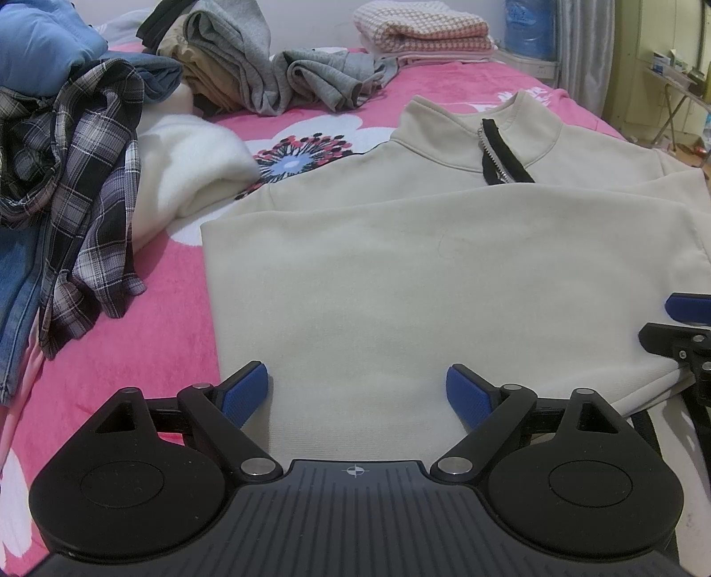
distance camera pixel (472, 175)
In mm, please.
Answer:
249 millimetres
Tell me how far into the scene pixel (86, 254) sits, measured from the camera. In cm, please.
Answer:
18.8 centimetres
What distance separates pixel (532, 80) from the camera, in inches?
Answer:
16.8 inches
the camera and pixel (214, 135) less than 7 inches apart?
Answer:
No
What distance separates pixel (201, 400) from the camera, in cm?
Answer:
8.8 centimetres
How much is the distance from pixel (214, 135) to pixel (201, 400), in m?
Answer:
0.284 metres
